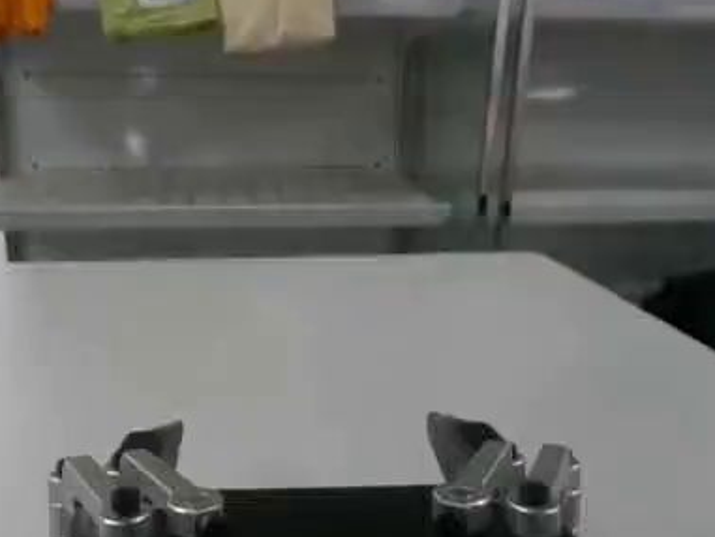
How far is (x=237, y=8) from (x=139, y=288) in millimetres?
679

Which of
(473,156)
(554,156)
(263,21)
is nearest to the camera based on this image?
(263,21)

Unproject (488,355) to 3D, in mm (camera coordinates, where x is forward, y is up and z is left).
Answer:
(409, -57, -84)

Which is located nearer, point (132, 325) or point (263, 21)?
point (132, 325)

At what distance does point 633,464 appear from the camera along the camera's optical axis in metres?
0.298

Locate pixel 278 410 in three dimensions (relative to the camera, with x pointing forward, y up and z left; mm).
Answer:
(327, -76, 43)

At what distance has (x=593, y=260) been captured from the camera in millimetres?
1653

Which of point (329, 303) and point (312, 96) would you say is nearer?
point (329, 303)

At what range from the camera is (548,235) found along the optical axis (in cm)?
160.0

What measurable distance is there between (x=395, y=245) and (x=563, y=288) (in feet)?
3.261

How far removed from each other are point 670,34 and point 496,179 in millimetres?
665

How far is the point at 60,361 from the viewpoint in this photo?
0.365 m

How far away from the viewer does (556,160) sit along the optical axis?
159.3cm

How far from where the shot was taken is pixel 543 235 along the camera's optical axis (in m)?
1.599

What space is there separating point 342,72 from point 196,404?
1.235m

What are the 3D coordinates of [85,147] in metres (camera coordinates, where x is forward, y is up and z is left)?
(1.382, 0.278, 0.624)

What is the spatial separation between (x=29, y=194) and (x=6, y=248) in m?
0.305

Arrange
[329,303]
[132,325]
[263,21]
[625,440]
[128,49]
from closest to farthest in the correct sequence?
[625,440], [132,325], [329,303], [263,21], [128,49]

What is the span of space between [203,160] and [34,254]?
17.95 inches

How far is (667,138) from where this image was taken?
5.400 ft

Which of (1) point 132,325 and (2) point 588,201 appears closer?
(1) point 132,325

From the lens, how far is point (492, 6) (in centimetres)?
102.5

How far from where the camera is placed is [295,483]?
0.266 metres
